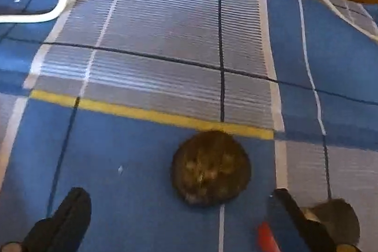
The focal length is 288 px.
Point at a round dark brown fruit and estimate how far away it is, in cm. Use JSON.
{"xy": [211, 173], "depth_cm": 14.2}
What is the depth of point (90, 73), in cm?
18.5
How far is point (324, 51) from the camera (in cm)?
22.9
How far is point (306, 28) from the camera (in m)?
0.235
